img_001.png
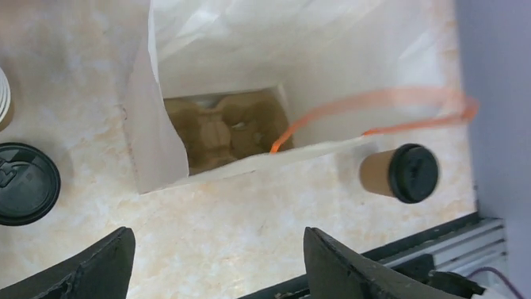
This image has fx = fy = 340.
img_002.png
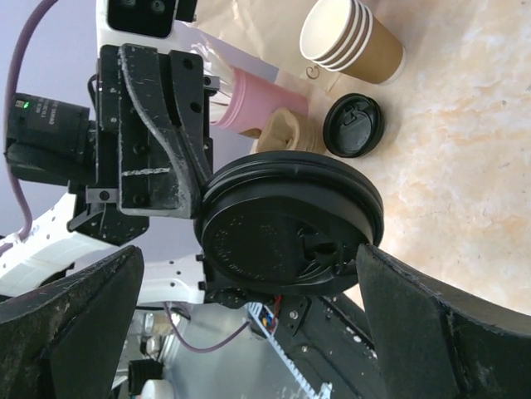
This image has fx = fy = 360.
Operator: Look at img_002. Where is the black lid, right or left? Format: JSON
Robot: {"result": "right"}
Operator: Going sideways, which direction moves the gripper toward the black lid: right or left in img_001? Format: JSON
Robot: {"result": "left"}
